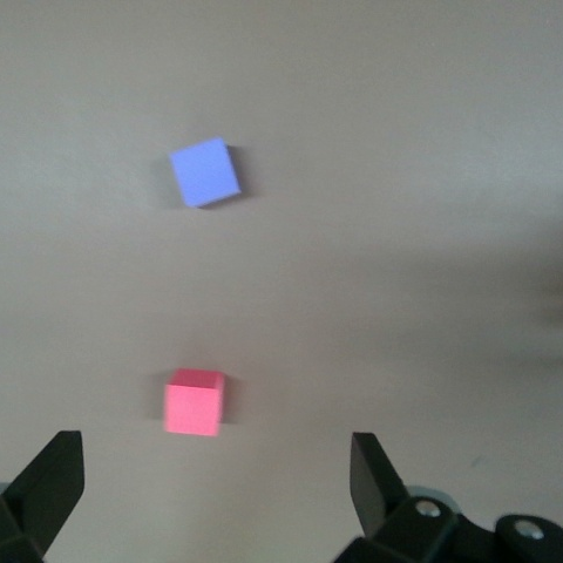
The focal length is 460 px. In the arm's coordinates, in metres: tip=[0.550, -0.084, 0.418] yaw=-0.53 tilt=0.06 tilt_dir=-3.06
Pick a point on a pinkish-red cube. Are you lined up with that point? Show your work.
Pinkish-red cube: at (192, 405)
Spot straight below the gripper: (254, 294)
Error right in the image ≈ -0.075 m
Error up in the image ≈ -0.129 m
Image right, in the arm's axes = (cos(yaw), sin(yaw)) = (cos(-0.53), sin(-0.53)) = (0.863, -0.506)
Image up, in the arm's axes = (-sin(yaw), cos(yaw)) = (0.506, 0.863)
Move = error right · image right + error up · image up = -0.075 · (0.863, -0.506) + (-0.129) · (0.506, 0.863) = (-0.130, -0.073) m
Goal = tip + move = (0.550, -0.084) + (-0.130, -0.073) = (0.420, -0.157) m
Distance to move = √((-0.130)² + (-0.073)²) = 0.149 m
Lined up (within 0.02 m)? 0.149 ≥ 0.02, so no
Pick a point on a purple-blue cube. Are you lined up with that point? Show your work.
Purple-blue cube: at (203, 169)
Spot straight below the gripper: (254, 294)
Error right in the image ≈ -0.052 m
Error up in the image ≈ 0.149 m
Image right, in the arm's axes = (cos(yaw), sin(yaw)) = (cos(-0.53), sin(-0.53)) = (0.863, -0.506)
Image up, in the arm's axes = (-sin(yaw), cos(yaw)) = (0.506, 0.863)
Move = error right · image right + error up · image up = -0.052 · (0.863, -0.506) + 0.149 · (0.506, 0.863) = (0.031, 0.155) m
Goal = tip + move = (0.550, -0.084) + (0.031, 0.155) = (0.581, 0.071) m
Distance to move = √(0.031² + 0.155²) = 0.158 m
Lined up (within 0.02 m)? 0.158 ≥ 0.02, so no
